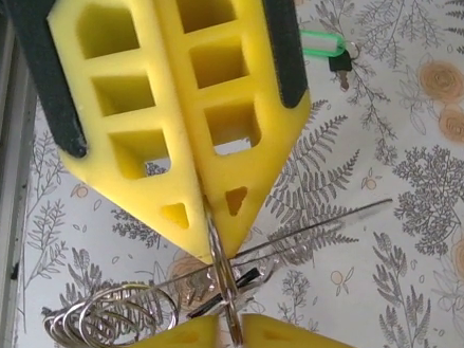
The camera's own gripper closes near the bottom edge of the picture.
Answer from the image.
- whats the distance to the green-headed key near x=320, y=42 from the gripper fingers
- Approx. 29.2 cm.
